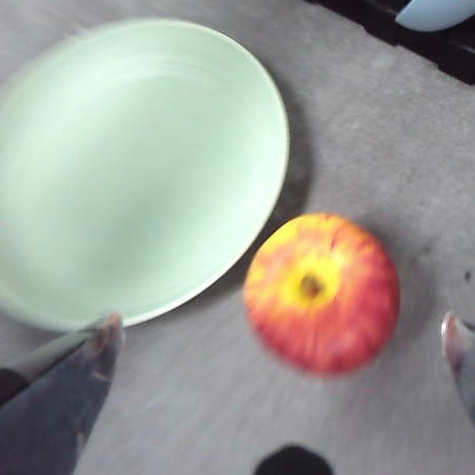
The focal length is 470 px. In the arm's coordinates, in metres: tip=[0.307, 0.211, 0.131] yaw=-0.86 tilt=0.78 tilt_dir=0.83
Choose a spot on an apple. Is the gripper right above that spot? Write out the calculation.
Apple: pixel (320, 292)
Spot straight below the gripper: (301, 358)
Offset right in the image ≈ 0.009 m
Offset up in the image ≈ 0.027 m
Image right, in the arm's axes = (cos(yaw), sin(yaw)) = (cos(-0.86), sin(-0.86)) = (0.652, -0.758)
Image up, in the arm's axes = (-sin(yaw), cos(yaw)) = (0.758, 0.652)
Move = offset right · image right + offset up · image up = 0.009 · (0.652, -0.758) + 0.027 · (0.758, 0.652) = (0.026, 0.011) m
Goal = tip + move = (0.307, 0.211) + (0.026, 0.011) = (0.333, 0.222) m
Distance to move = √(0.026² + 0.011²) = 0.028 m
Lined up (within 0.02 m)? 0.028 ≥ 0.02, so no
